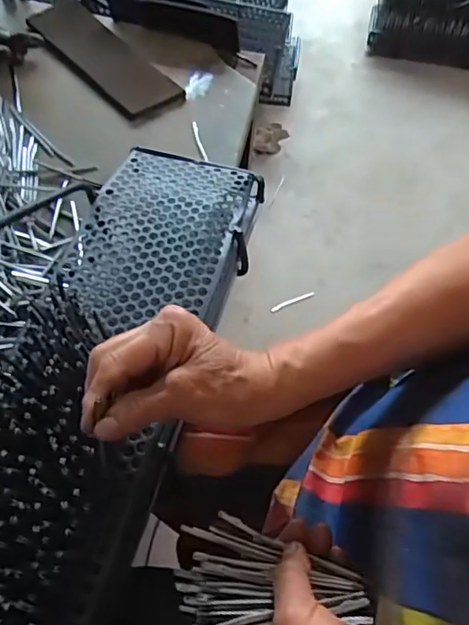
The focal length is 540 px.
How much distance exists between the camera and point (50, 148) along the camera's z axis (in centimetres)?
65.8

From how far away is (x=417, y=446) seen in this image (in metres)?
0.323

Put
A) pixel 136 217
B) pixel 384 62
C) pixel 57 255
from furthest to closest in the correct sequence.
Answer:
pixel 384 62
pixel 57 255
pixel 136 217

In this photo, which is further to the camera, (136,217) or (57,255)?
(57,255)

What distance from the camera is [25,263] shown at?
0.574m

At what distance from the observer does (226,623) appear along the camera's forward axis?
0.316m

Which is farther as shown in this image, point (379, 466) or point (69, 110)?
point (69, 110)

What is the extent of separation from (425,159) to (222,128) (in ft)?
2.840

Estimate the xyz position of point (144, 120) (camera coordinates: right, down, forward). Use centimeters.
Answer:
(-11.6, -24.8, 68.9)

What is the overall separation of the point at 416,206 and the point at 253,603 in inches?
44.51

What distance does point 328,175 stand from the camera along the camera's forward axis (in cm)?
133.2

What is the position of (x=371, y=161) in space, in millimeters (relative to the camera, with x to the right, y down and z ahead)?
(347, -384, 1360)

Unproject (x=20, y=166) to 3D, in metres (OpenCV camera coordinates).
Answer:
(-0.257, -0.176, 0.643)

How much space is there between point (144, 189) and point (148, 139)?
18.4 cm

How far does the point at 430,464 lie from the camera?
0.993ft

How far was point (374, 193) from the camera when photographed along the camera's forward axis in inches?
51.15

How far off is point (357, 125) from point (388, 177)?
0.650 ft

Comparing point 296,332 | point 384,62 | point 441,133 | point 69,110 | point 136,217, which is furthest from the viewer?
point 384,62

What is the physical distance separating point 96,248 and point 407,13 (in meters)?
1.375

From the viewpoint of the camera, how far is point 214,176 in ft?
1.792

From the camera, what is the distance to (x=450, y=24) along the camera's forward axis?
1451 mm

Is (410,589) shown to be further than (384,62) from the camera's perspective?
No

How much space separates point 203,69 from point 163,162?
0.256 meters
